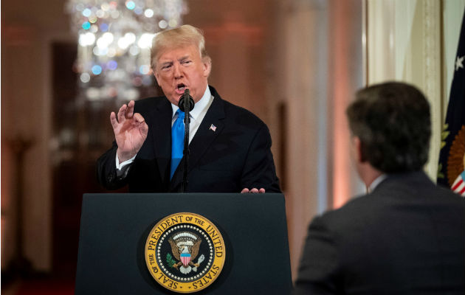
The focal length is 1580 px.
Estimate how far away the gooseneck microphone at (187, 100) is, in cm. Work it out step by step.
Opposite edges: (186, 89), (186, 112)
Actual size across the line of sight ≈ 7.5 cm
Size in pixels = 112 − 89 = 23 px
Depth = focal length × actual size / size in pixels = 1580 × 7.5 / 23 = 515.2 cm
